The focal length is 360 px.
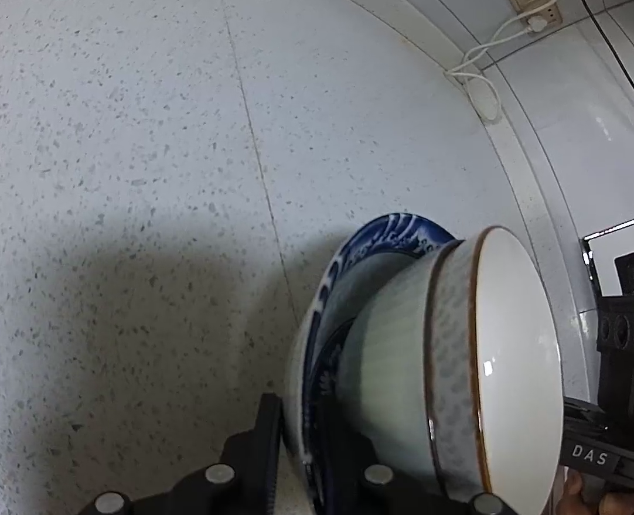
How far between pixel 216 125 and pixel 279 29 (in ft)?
0.457

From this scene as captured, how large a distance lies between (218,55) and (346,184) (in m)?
0.113

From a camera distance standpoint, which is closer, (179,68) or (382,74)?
(179,68)

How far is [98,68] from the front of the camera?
135 millimetres

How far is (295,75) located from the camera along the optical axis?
228mm

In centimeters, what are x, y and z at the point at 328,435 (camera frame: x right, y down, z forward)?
(0.3, 4.8, 9.0)

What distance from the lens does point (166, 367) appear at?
11.4 centimetres

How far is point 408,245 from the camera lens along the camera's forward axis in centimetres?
16.5

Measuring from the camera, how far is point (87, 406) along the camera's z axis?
0.091 meters

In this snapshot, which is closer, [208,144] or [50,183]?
[50,183]

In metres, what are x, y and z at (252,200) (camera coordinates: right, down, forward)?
(-0.030, -0.027, 0.165)

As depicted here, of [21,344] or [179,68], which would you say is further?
[179,68]

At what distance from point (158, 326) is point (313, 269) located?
0.081 meters

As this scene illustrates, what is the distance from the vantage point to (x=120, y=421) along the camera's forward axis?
0.097 metres

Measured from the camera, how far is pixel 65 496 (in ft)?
0.241

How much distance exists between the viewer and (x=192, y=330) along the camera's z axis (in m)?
0.125

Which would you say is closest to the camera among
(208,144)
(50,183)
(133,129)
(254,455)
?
(254,455)

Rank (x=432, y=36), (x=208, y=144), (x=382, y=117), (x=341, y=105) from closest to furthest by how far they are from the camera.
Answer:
(x=208, y=144) < (x=341, y=105) < (x=382, y=117) < (x=432, y=36)

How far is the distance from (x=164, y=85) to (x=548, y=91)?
2.004 ft

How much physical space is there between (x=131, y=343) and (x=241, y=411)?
0.049 metres

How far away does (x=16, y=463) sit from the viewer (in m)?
0.067

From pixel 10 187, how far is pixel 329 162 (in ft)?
0.557

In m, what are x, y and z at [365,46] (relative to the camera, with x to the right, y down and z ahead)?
(0.052, -0.225, 0.331)
